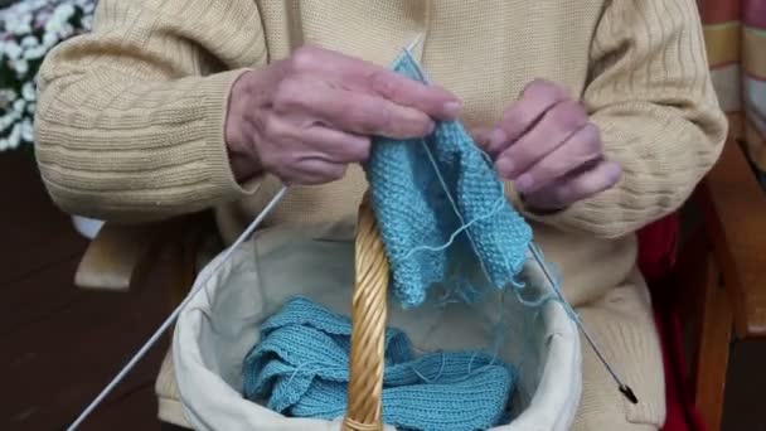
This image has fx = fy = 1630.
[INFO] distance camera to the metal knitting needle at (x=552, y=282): 113.4 cm
